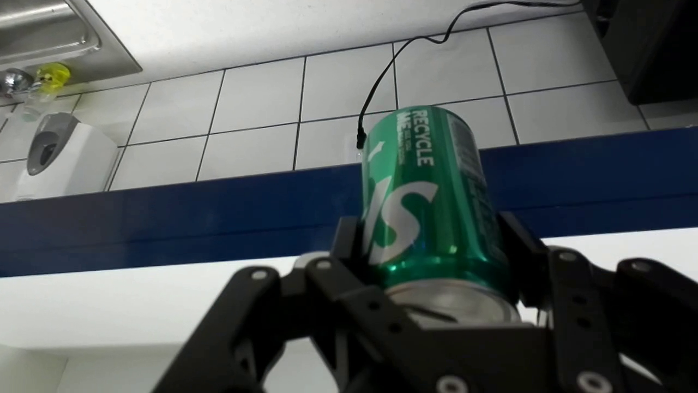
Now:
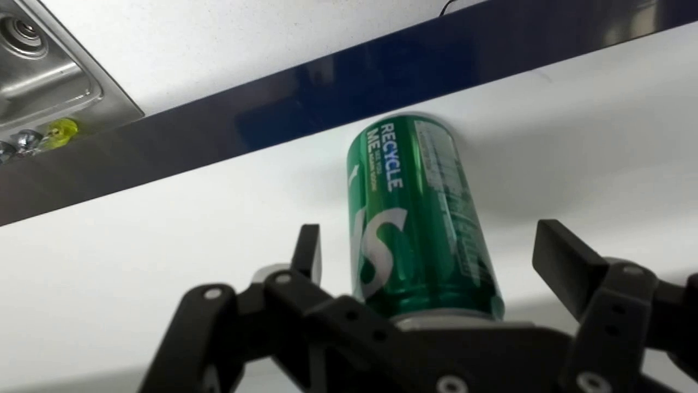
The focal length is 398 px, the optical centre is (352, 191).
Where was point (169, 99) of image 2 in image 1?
[169, 59]
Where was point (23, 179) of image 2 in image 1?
[97, 220]
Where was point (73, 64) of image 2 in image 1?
[66, 6]
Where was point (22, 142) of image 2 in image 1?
[9, 81]
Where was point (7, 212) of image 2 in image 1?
[92, 257]
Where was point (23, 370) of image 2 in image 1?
[56, 339]
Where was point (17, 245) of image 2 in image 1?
[96, 281]
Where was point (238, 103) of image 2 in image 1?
[297, 192]
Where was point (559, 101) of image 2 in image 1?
hidden
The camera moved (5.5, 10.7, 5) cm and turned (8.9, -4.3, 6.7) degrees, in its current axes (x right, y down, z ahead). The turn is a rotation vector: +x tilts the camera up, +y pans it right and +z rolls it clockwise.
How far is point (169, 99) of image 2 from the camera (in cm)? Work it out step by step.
Match in image 1: (169, 59)
Lens distortion: small
Corrected for the turn = (169, 59) rotated by (-8.9, 4.3, -6.7) degrees = (200, 146)
Parallax in y = 146 - 99 = 47 px
Pixels from centre = 146 - 191 = -45 px
Depth = (focal length * move down - pixels from centre * move ahead) / parallax = (398 * 10.7 - (-45) * 5) / 47 = (4258.6 - (-225)) / 47 = 4483.6 / 47 = 95.4 cm
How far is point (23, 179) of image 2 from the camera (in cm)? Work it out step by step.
Match in image 1: (97, 220)
Lens distortion: small
Corrected for the turn = (97, 220) rotated by (-8.9, 4.3, -6.7) degrees = (139, 308)
Parallax in y = 308 - 179 = 129 px
Pixels from centre = 308 - 191 = 117 px
Depth = (focal length * move down - pixels from centre * move ahead) / parallax = (398 * 10.7 - 117 * 5) / 129 = (4258.6 - 585) / 129 = 3673.6 / 129 = 28.5 cm
